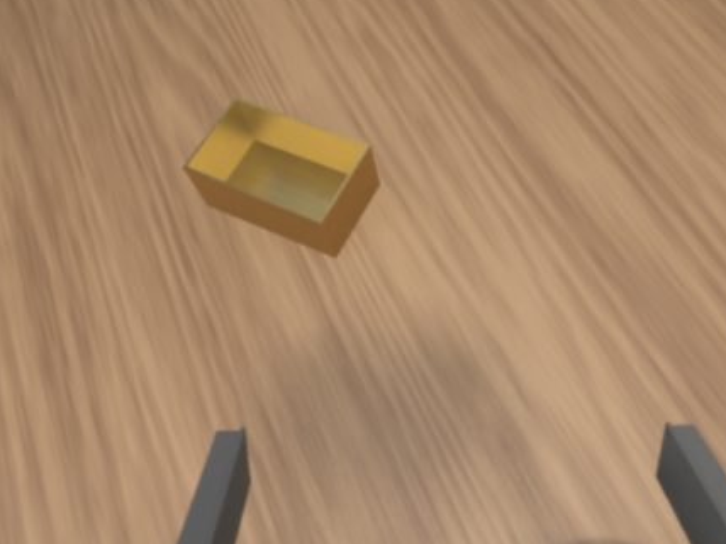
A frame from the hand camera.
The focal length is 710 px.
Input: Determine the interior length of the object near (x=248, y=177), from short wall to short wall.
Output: 76 mm
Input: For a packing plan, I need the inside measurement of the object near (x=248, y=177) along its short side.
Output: 45 mm
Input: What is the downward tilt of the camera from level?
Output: 61°
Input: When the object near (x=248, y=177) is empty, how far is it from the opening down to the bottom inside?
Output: 33 mm
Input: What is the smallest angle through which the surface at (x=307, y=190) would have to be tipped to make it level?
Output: 0°
